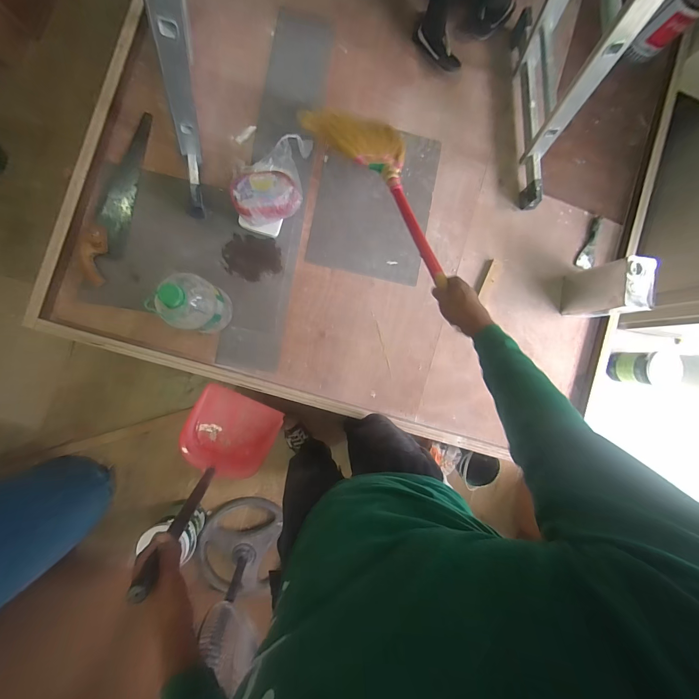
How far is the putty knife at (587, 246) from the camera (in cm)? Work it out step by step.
Opposite edges: (593, 216), (583, 270)
True size parallel to the image plane ≈ 20.6 cm
Size in pixels = √((593 − 583)² + (270 − 216)²) = 55 px
Focal length ≈ 310 px
Depth = focal length × true size / size in pixels = 310 × 20.6 / 55 = 116.1 cm
